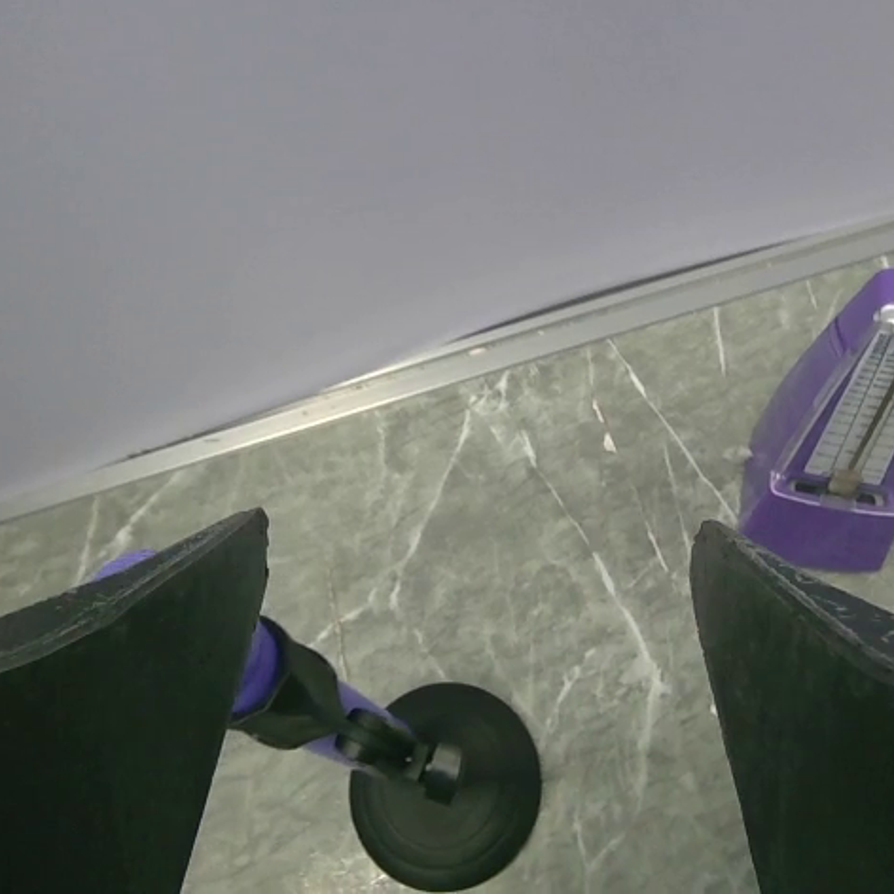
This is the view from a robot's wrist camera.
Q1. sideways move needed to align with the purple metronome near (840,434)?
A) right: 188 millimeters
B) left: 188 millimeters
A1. A

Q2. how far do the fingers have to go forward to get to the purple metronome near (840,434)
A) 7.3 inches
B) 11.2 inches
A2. A

